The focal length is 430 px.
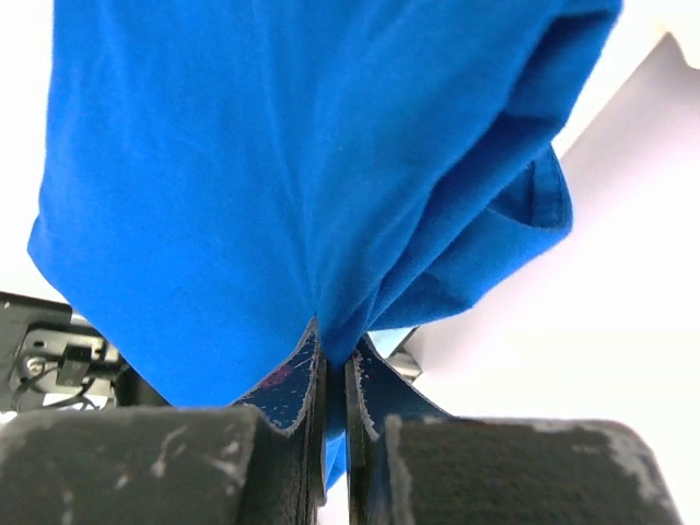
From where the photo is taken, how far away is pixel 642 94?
41.5 centimetres

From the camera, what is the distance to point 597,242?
16.56 inches

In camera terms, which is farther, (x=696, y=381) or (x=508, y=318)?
(x=508, y=318)

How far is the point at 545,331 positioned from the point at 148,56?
420mm

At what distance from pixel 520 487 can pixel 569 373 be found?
443 millimetres

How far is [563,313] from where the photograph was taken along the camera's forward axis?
431 mm

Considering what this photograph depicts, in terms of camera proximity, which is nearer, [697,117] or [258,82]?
[258,82]

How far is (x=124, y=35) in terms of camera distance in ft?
0.573

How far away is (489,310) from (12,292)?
447 mm

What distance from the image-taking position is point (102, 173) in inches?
7.82

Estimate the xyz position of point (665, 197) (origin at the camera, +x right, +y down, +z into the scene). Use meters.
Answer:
(0.286, -0.062, 0.384)

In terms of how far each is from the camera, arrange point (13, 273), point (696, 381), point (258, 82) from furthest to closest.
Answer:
point (696, 381), point (13, 273), point (258, 82)

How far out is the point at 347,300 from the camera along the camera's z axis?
12.1 cm

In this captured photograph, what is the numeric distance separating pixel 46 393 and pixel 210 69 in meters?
0.316

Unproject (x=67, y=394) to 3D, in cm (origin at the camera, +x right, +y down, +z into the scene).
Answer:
(-23.6, 10.7, 35.4)

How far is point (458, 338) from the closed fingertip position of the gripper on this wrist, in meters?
0.403

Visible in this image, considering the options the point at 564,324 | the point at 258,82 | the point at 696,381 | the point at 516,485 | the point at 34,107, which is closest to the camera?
the point at 516,485

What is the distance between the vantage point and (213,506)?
30 mm

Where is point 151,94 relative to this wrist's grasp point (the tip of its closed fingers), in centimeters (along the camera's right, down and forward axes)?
(-8.0, -9.3, 3.1)

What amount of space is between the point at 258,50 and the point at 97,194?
4.21 inches

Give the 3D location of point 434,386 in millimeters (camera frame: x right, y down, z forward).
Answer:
(107, 151, 538)

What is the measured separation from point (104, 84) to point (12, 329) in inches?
8.65

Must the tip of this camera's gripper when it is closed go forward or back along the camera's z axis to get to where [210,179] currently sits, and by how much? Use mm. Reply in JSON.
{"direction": "forward", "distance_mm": 35}

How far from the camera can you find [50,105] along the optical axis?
204 mm

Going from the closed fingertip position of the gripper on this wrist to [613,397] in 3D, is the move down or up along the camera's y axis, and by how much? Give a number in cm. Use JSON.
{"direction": "down", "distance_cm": 9.8}

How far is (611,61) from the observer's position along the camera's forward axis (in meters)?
0.377

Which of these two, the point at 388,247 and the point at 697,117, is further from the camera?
the point at 697,117
